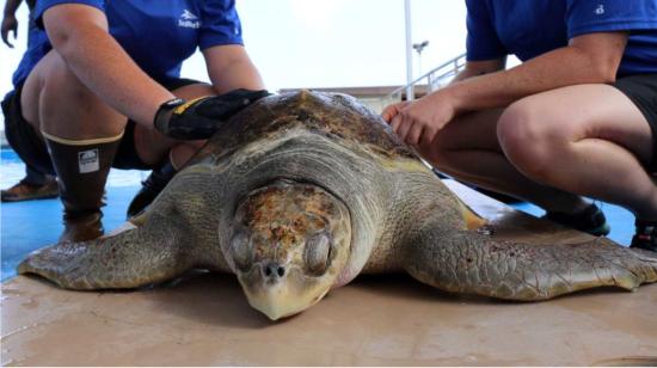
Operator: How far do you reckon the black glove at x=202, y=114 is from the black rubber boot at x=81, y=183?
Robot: 48 cm
